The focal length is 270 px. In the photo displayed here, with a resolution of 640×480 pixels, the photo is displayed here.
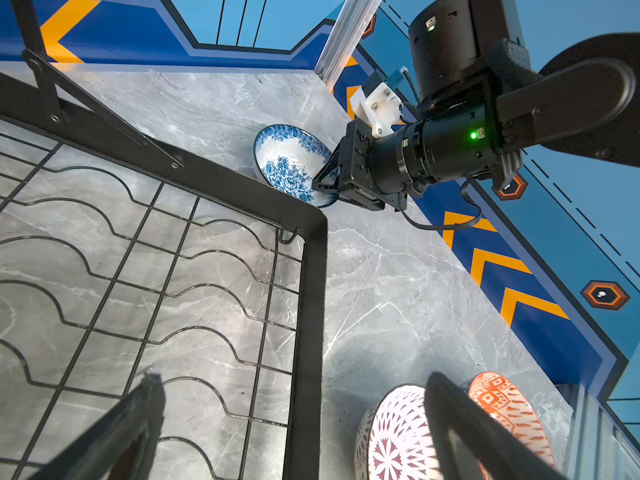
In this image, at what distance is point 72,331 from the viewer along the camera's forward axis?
185 millimetres

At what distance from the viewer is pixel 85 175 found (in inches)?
9.24

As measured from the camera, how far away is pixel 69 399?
17.0 centimetres

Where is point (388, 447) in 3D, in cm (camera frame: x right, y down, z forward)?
(6.3, 18.3, 26.4)

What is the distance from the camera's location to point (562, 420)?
17.07 inches

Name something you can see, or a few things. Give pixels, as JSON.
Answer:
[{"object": "dish rack", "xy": [311, 311]}]

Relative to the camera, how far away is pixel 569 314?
48.1 cm

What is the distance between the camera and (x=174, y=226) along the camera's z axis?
0.841ft

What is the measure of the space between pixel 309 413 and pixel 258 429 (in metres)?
0.051

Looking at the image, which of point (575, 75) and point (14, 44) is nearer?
point (575, 75)

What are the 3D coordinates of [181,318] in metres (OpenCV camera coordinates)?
(-0.122, 0.064, 0.226)

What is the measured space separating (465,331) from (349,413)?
236mm

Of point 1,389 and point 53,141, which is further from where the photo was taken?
point 53,141

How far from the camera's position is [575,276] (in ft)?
1.510

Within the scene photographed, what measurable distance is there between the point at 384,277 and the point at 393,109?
0.201m

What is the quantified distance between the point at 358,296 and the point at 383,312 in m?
0.040

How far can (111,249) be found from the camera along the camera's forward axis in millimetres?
220
